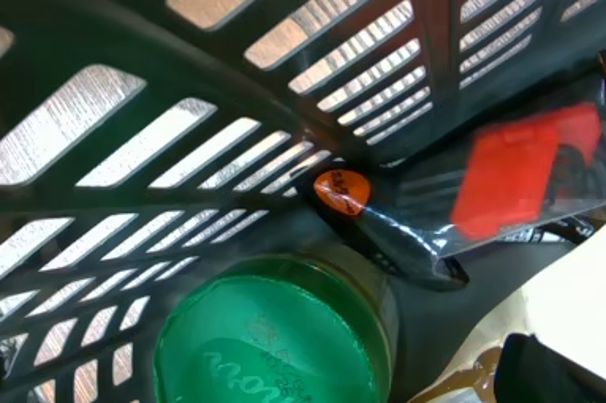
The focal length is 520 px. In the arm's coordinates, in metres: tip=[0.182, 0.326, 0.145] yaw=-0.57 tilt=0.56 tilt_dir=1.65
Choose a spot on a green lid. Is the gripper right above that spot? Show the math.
Green lid: at (274, 375)
Spot straight below the gripper: (294, 309)
Gap right in the picture ≈ -0.006 m
Gap up in the picture ≈ -0.019 m
Picture right, in the arm's axes = (cos(yaw), sin(yaw)) = (cos(-0.57), sin(-0.57)) = (0.842, -0.540)
Picture up, in the arm's axes = (-sin(yaw), cos(yaw)) = (0.540, 0.842)
Move = gap right × picture right + gap up × picture up = -0.006 × (0.842, -0.540) + (-0.019) × (0.540, 0.842) = (-0.015, -0.013) m
Goal = tip + move = (0.182, 0.326) + (-0.015, -0.013) = (0.167, 0.313) m
Length of the move = √((-0.015)² + (-0.013)²) = 0.01985 m
Lined up (within 0.02 m)? 0.01985 < 0.02, so yes
